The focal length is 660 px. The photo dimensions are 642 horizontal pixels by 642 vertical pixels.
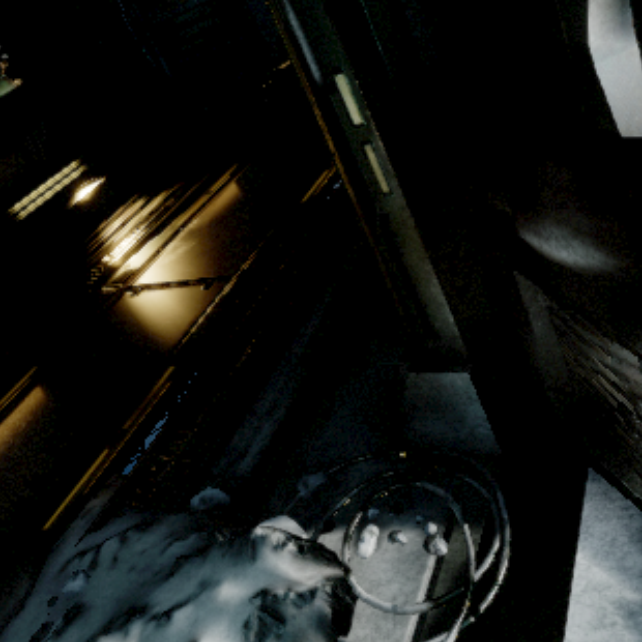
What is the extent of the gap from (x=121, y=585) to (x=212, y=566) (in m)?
0.85

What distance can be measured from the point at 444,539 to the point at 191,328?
332cm

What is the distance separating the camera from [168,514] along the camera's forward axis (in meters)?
3.59

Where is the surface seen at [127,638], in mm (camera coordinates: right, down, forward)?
(-714, 1138, 2531)

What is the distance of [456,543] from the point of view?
2326 mm

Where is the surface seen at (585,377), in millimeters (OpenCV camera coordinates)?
(865, 171, 2266)

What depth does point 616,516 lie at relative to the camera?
2174mm

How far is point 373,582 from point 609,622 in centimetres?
72

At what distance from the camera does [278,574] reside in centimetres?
231

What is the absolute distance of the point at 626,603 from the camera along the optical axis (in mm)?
1973

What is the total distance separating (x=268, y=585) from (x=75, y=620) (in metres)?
1.25

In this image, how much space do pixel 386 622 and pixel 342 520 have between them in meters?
0.44

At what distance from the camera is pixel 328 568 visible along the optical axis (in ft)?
7.80

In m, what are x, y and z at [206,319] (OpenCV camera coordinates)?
(-0.91, -0.04, 5.18)

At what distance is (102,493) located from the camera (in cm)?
409

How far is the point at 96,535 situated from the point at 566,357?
2763mm

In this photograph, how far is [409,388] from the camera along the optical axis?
8.15ft

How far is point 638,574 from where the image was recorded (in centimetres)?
202
